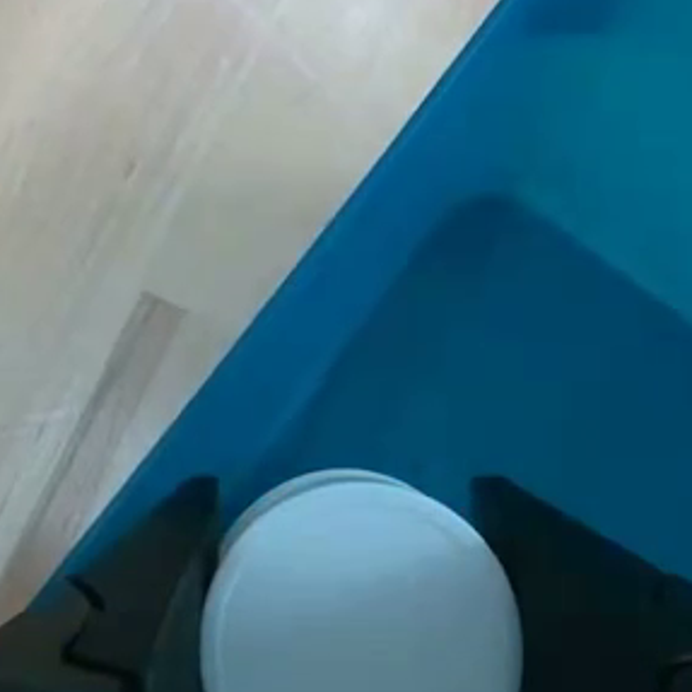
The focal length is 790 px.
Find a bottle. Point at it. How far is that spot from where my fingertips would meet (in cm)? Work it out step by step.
Where the fingertips would meet: at (360, 521), depth ≈ 10.9 cm
Bottle: at (360, 644), depth ≈ 7.5 cm
Forward = object depth - fingertip depth = 7.5 - 10.9 = -3.4 cm
Right of the fingertips ≈ -0.3 cm
Down from the fingertips ≈ 0.6 cm
Distance = √(forward² + right² + down²) = √((-3.4)² + (-0.3)² + 0.6²) = 3.5 cm
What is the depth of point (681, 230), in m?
0.163
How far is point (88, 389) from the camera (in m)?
0.169
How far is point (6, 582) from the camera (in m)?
0.161
